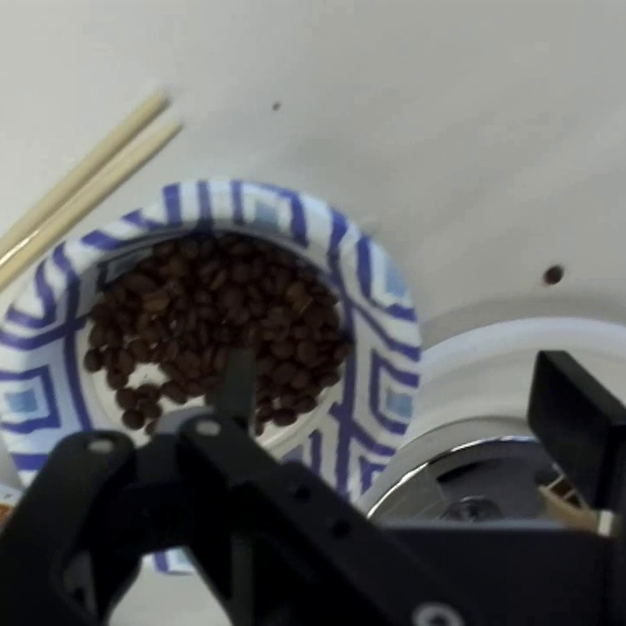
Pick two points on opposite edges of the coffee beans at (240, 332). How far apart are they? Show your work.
Real size ≈ 9.7 cm
Edges: (92, 328), (348, 336)
Size in the image = √((348 - 92)² + (336 - 328)²) = 256 px
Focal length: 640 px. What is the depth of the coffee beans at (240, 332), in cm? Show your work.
Depth = focal length · real size / size in the image = 640 · 9.7 / 256 = 24.2 cm
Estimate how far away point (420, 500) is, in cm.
30.4
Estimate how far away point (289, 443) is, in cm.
27.5
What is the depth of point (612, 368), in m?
0.277
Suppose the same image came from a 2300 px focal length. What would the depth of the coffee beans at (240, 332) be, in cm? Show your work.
Depth = focal length · real size / size in the image = 2300 · 9.7 / 256 = 87.1 cm
